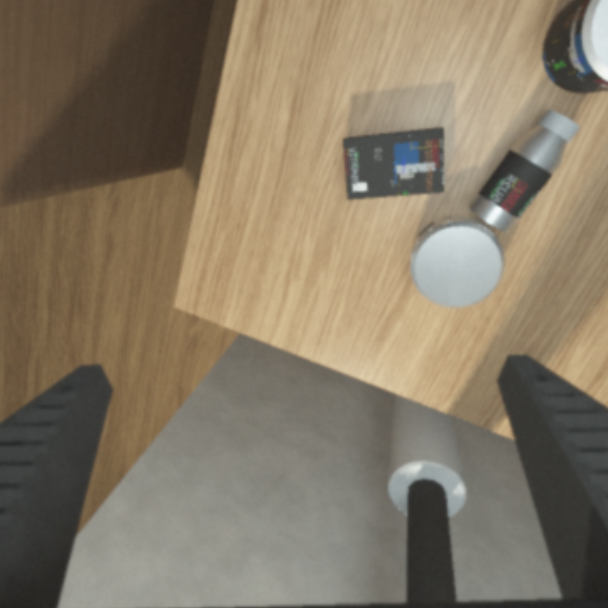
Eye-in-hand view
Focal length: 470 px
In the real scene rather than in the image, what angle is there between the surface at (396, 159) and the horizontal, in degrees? 0
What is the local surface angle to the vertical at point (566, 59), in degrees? 0
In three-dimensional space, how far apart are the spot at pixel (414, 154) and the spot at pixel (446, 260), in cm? 10.1
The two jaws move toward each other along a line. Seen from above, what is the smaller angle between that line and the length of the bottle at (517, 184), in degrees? 60
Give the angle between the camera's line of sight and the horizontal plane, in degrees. 65
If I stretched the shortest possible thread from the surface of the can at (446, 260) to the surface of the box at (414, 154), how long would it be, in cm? 2.6
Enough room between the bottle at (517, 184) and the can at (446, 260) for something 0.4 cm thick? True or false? true
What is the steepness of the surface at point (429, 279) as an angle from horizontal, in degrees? 0
